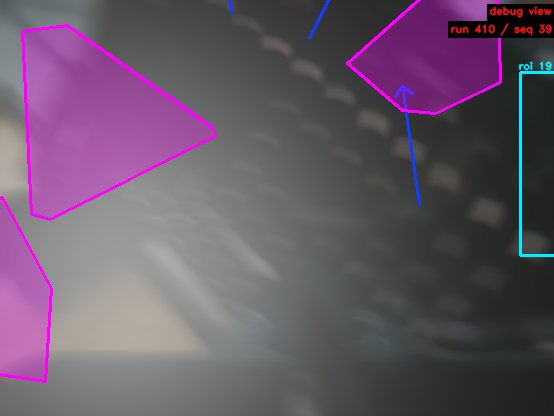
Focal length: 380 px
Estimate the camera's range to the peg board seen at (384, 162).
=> 27.0cm.
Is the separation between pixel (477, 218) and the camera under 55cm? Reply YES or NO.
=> YES.
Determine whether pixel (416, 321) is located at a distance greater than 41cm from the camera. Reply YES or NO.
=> NO.
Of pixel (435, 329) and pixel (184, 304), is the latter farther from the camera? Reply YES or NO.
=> YES.
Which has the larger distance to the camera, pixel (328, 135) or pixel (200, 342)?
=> Pixel (200, 342).
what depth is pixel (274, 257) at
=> 33.7cm.
